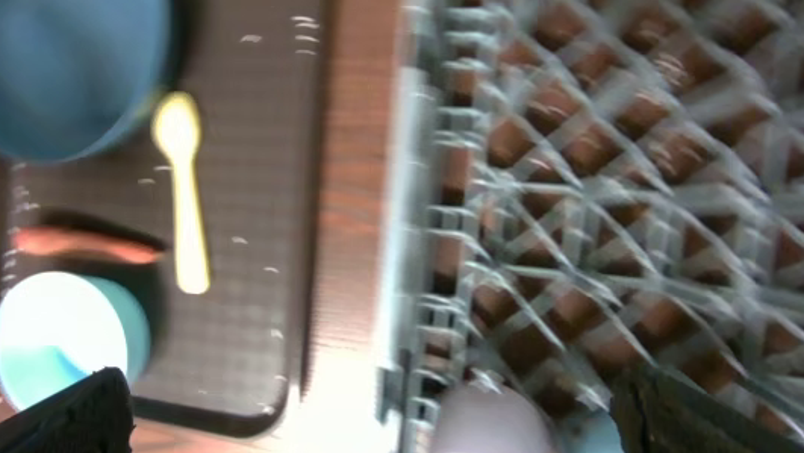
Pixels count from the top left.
**To centre the light blue cup, which direction would be counterproductive to pan, left or right?**
right

**Which half of the photo would you search to find the light blue cup, right or left?**
left

